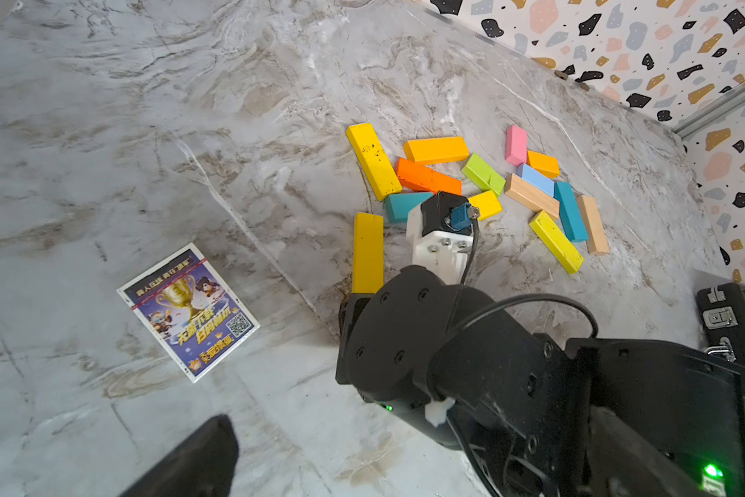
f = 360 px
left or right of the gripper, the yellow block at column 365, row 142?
From the hand's current position, the yellow block at column 365, row 142 is to the left.

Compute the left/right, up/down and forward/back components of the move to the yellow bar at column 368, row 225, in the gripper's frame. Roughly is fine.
In the end effector's own frame, reaching the yellow bar at column 368, row 225 takes a move of 4 cm left, 8 cm down and 28 cm forward.

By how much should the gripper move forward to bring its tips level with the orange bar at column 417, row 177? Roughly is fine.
Only counting the approach direction, the orange bar at column 417, row 177 is forward of the fingertip plane by 35 cm.

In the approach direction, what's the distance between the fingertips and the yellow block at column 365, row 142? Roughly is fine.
The gripper's remaining advance to be level with the yellow block at column 365, row 142 is 35 cm.

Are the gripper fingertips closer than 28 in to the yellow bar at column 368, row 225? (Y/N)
Y

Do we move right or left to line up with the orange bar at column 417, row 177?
With respect to the fingers, the orange bar at column 417, row 177 is located on the right.

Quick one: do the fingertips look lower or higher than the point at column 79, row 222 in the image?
In the image, the fingertips appear lower than the point at column 79, row 222.

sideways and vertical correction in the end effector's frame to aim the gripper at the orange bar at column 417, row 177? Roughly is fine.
To line the gripper up with the orange bar at column 417, row 177 in its own frame, it should move 1 cm right and 6 cm down.

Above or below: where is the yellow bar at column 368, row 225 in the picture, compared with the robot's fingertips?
The yellow bar at column 368, row 225 appears above the robot's fingertips in the picture.

